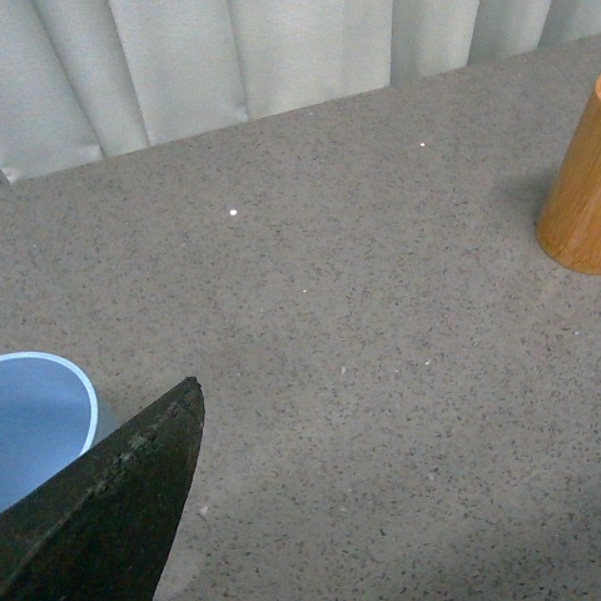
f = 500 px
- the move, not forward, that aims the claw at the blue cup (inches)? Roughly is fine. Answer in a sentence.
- Centering the claw on the blue cup means moving it 7 inches left and 4 inches down.
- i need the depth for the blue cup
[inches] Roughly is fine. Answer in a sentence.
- Measured from the camera, the blue cup is 10 inches away.
